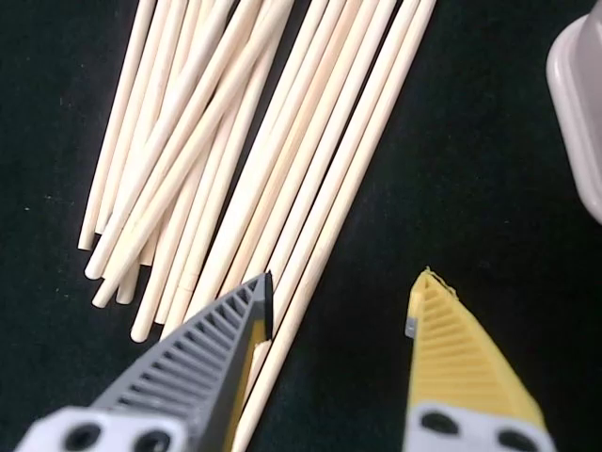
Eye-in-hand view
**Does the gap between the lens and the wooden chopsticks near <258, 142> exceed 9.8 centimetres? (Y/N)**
Y.

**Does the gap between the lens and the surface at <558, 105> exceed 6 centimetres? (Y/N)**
Y.

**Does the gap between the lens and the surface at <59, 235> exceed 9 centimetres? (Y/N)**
Y.

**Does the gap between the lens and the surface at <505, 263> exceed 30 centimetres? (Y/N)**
N.

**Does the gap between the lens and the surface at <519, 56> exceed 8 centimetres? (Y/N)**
Y.

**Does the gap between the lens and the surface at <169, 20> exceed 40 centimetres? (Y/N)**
N.

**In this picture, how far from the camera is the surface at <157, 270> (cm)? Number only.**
16.4

